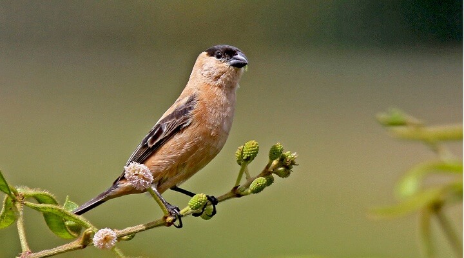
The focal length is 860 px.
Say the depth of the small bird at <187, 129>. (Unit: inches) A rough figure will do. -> Around 15 in.
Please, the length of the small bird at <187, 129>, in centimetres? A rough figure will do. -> It measures roughly 10 cm.
